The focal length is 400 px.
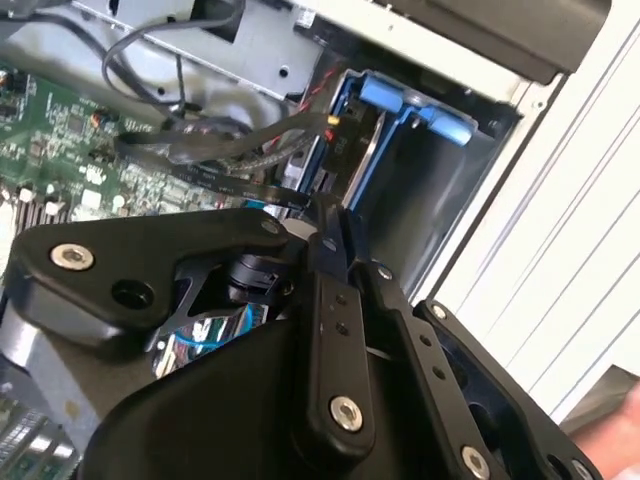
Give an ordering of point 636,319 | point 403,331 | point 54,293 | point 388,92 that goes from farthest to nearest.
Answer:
1. point 636,319
2. point 388,92
3. point 403,331
4. point 54,293

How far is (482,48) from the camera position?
0.456 ft

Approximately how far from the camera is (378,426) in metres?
0.07

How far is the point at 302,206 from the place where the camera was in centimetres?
15.6

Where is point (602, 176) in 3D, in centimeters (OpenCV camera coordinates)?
(23.2, -5.0, 32.0)

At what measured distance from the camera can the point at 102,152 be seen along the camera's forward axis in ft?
0.99

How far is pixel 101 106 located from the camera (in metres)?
0.29

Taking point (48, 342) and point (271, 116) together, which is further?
point (271, 116)

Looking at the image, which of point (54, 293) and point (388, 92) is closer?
point (54, 293)

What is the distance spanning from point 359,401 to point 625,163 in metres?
0.35

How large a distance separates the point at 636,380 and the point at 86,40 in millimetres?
731

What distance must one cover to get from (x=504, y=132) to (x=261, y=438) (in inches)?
5.74

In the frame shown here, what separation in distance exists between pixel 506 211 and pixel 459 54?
226 mm

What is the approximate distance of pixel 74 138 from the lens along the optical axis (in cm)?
29.9

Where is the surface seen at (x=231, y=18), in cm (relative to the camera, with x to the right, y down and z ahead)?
(-4.3, -10.7, 19.2)

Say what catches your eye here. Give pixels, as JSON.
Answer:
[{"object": "black flat wire", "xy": [211, 175]}]

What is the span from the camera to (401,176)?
0.28 m

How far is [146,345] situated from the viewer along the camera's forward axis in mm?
70
